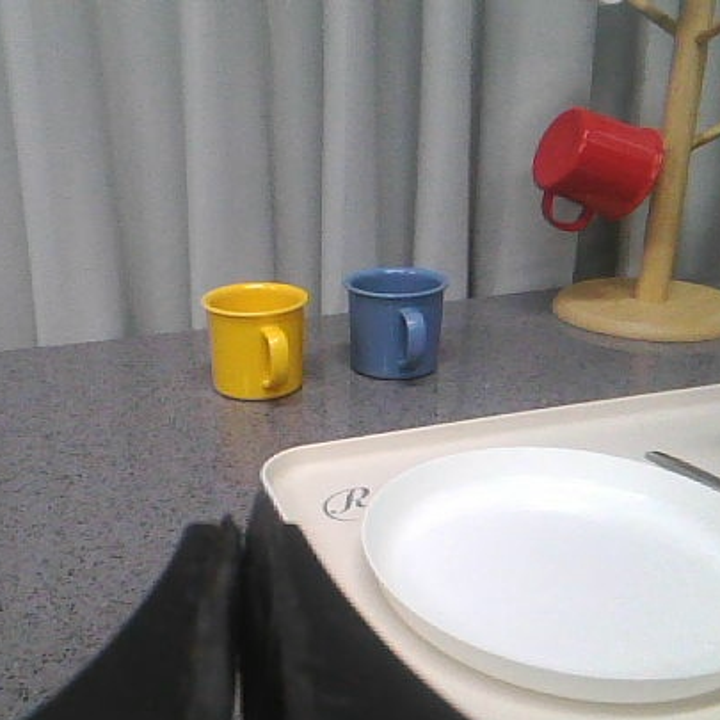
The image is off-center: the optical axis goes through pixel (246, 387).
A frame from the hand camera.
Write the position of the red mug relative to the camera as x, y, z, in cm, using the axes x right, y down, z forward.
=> [27.1, -17.3, 68.1]
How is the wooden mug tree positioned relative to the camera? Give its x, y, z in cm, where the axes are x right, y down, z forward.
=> [34.9, -7.0, 75.8]
